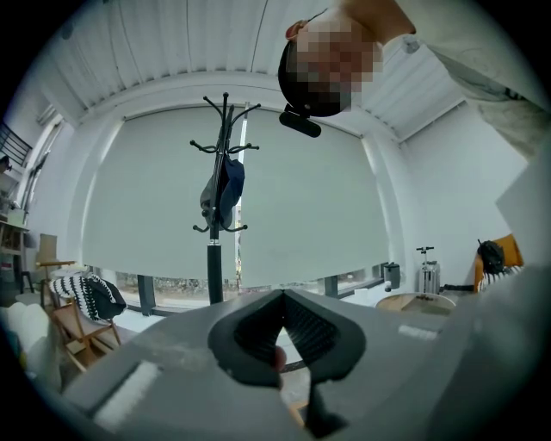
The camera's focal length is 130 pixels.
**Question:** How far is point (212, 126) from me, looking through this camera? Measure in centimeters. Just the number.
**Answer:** 105.2

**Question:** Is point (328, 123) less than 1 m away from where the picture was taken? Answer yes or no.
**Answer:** No.

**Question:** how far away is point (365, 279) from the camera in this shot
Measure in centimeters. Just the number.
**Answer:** 151.7

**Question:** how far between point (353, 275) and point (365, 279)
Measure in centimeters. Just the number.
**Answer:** 25.8

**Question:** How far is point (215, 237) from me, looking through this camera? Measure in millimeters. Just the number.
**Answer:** 429

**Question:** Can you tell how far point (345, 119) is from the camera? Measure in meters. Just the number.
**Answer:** 1.386

